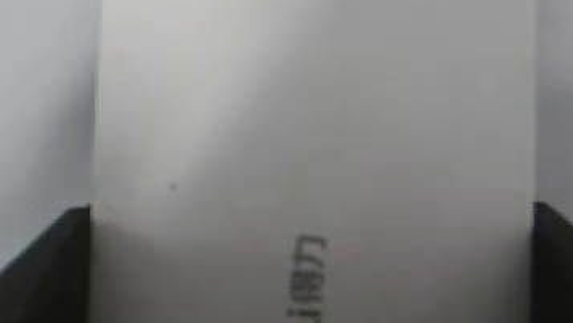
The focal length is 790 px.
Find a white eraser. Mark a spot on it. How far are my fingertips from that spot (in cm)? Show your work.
Where the fingertips would meet: pixel (304, 259), depth ~ 12.1 cm
White eraser: pixel (316, 132), depth ~ 10.3 cm
Forward = object depth - fingertip depth = 10.3 - 12.1 = -1.8 cm
Right of the fingertips ~ 0.2 cm
Down from the fingertips ~ -2.0 cm
Total distance = sqrt(forward**2 + right**2 + down**2) = sqrt((-1.8)**2 + 0.2**2 + (-2.0)**2) = 2.7 cm
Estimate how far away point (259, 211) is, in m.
0.102
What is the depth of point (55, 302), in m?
0.092
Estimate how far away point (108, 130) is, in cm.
10.5
